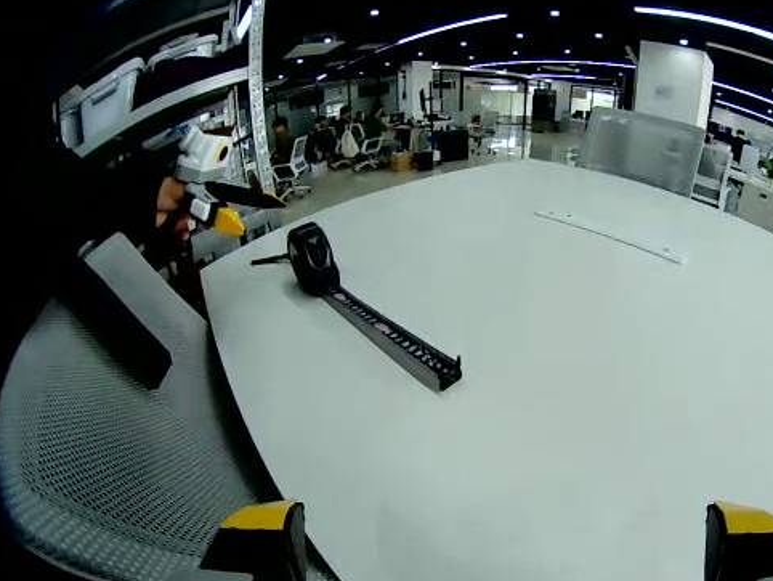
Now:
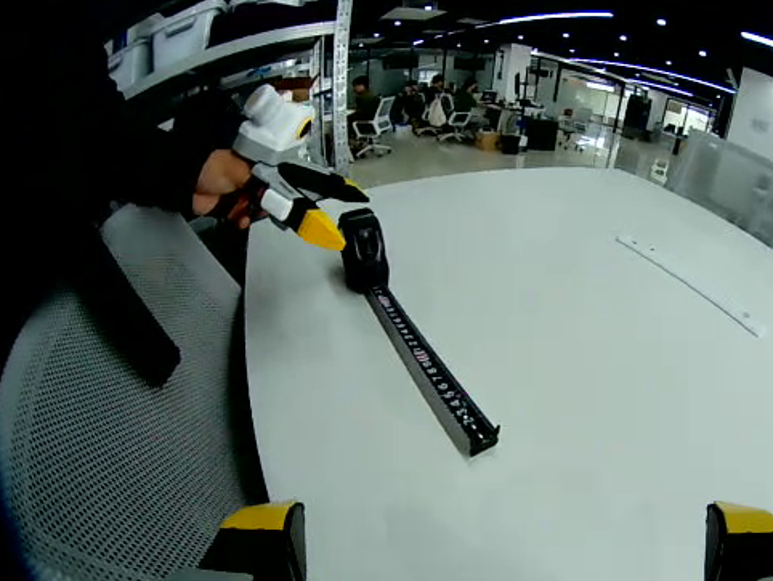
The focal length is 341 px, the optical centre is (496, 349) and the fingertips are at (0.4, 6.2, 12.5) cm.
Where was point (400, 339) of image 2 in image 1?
[361, 321]
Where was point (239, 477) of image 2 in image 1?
[238, 462]
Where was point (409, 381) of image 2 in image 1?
[376, 350]
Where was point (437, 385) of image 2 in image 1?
[401, 345]
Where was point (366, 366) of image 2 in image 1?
[336, 348]
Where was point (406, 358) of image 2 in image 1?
[370, 334]
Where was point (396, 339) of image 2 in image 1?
[358, 322]
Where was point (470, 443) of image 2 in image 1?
[439, 379]
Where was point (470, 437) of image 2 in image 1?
[438, 374]
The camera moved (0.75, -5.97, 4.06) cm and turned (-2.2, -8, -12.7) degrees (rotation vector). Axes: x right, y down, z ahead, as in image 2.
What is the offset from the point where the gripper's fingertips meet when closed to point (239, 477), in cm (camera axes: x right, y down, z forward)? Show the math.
In image 1: (238, 462)
Lens distortion: too large to triangulate
Depth by eye ≈ 20.8 cm
Right of the camera ≈ -21.3 cm
Down from the camera ≈ 10.7 cm
From the fingertips = (right, down, depth) − fingertips = (-21.3, 10.7, 20.8) − (0.4, 6.2, 12.5) = (-21.7, 4.5, 8.3) cm
Between the fingers? no
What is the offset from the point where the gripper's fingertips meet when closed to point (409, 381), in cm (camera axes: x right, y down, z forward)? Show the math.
In image 1: (376, 350)
Lens distortion: small
Without the rotation = (376, 350) rotated by (2.2, 8, 12.7) degrees = (431, 317)
Parallax in y = 317 − 381 = -64 px
Pixels from centre = 317 − 349 = -32 px
Depth = (focal length × move down − pixels from centre × move ahead) / parallax = (341 × (-5.97) − (-32) × 4.06) / (-64) = (-2035.77 − (-129.92)) / (-64) = -1905.85 / (-64) = 29.8 cm
Right of the camera ≈ -7.8 cm
Down from the camera ≈ 2.9 cm
From the fingertips = (right, down, depth) − fingertips = (-7.8, 2.9, 29.8) − (0.4, 6.2, 12.5) = (-8.2, -3.3, 17.3) cm
Between the fingers? no
